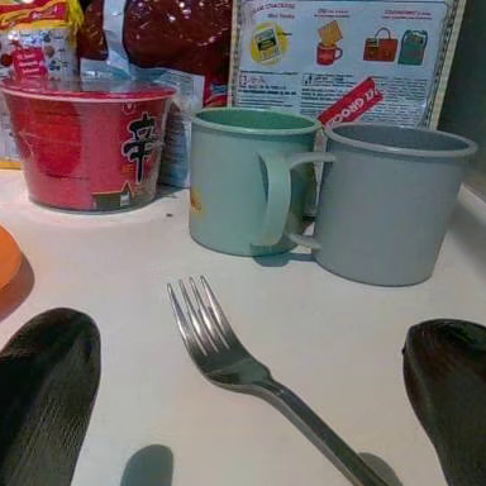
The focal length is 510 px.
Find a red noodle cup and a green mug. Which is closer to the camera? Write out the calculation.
Red noodle cup: at (87, 141), depth: about 36.3 cm
Green mug: at (239, 180), depth: about 31.3 cm
Compare the depths: 31.3 < 36.3
Closer: green mug
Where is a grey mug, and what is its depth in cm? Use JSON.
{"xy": [385, 201], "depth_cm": 28.7}
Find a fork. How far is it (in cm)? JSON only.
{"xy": [243, 368], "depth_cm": 22.4}
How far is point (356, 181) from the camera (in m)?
0.29
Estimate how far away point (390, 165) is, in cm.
27.6
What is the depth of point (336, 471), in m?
0.18
